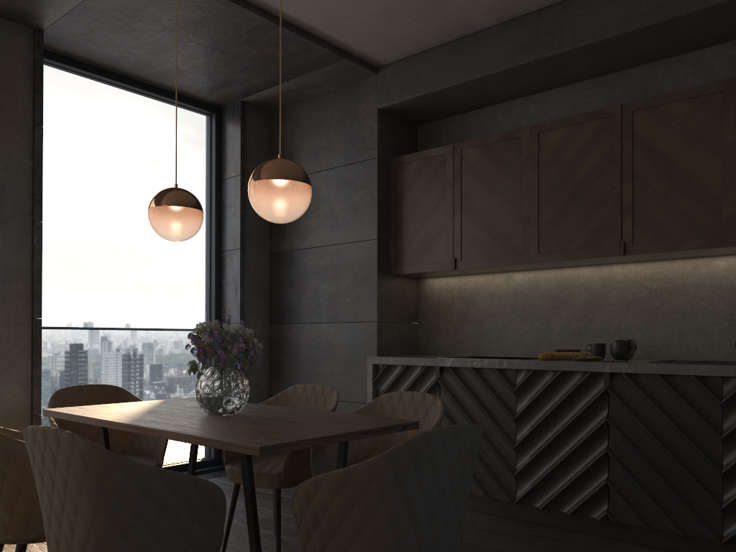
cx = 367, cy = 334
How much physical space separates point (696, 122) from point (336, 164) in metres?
2.51

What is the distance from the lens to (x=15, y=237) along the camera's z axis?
3866mm

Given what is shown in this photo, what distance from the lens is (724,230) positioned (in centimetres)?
327

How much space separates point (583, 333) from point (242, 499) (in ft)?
8.21

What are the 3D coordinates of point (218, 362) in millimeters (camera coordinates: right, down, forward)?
(-590, 113, 2513)

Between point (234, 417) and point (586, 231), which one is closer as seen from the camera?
point (234, 417)

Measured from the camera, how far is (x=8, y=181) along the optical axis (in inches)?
151

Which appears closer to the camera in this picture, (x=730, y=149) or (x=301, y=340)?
(x=730, y=149)

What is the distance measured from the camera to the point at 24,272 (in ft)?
12.8

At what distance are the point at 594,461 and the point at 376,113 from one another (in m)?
2.83

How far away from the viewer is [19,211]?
3.88m

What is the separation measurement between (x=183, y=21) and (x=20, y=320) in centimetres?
208

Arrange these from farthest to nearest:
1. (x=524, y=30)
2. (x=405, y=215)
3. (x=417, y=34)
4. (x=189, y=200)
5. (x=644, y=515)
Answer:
(x=405, y=215), (x=417, y=34), (x=524, y=30), (x=644, y=515), (x=189, y=200)

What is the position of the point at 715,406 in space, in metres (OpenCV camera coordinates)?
(1.69, 0.35, 3.09)

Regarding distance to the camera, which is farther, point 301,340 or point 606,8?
point 301,340

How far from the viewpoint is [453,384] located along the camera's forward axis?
408cm

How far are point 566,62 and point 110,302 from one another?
346 centimetres

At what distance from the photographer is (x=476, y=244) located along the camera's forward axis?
423cm

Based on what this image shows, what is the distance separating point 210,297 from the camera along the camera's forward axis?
17.2 ft

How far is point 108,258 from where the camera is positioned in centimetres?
459

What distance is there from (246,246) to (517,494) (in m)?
2.90

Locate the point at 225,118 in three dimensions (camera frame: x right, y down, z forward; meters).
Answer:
(-1.18, -1.79, 5.26)

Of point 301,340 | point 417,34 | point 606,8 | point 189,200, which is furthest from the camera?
point 301,340
